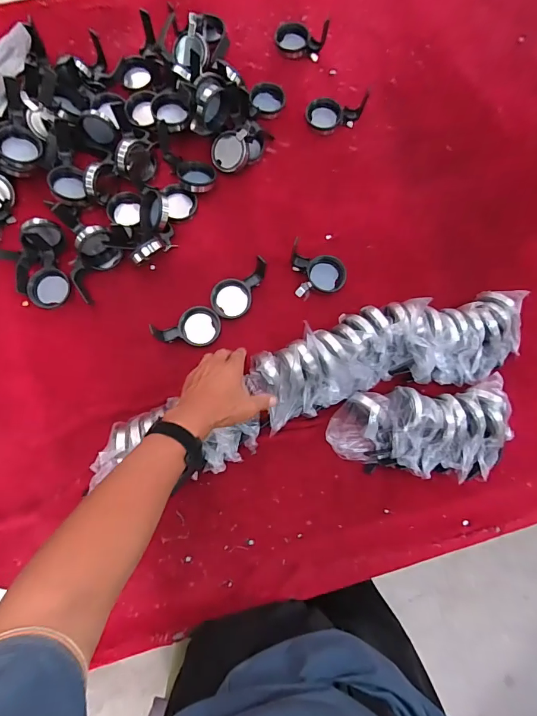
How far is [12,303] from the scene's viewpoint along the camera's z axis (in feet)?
2.22

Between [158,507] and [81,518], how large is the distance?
0.271 feet

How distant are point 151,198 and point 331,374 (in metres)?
0.43

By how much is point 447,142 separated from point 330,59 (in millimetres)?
284

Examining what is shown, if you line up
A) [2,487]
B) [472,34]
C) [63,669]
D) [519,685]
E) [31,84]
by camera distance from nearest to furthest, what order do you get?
[63,669]
[2,487]
[31,84]
[472,34]
[519,685]

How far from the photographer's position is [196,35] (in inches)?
29.10

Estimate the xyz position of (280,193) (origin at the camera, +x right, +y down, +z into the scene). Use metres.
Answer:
(0.023, -0.306, 0.740)

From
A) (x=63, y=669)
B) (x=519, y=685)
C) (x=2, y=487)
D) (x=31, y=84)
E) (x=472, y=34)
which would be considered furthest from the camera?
(x=519, y=685)

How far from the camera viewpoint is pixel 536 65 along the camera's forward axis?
799 mm

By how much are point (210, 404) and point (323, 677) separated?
1.006ft

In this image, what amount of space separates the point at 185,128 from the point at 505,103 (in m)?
0.63

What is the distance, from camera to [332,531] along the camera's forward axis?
0.65 meters

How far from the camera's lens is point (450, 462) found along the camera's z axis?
2.091 feet

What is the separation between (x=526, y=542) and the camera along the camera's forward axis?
118.2cm

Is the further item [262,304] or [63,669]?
[262,304]

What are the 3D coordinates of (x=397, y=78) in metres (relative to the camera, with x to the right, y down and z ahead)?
(0.255, -0.554, 0.788)

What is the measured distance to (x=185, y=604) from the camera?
0.62 metres

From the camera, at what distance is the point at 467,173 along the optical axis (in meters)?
0.75

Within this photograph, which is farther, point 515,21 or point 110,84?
point 515,21

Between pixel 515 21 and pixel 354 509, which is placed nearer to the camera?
pixel 354 509

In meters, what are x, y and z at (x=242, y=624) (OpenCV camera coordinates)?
(-0.034, 0.348, 0.518)

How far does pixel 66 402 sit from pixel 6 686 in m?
0.48

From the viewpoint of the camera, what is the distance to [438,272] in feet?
2.31
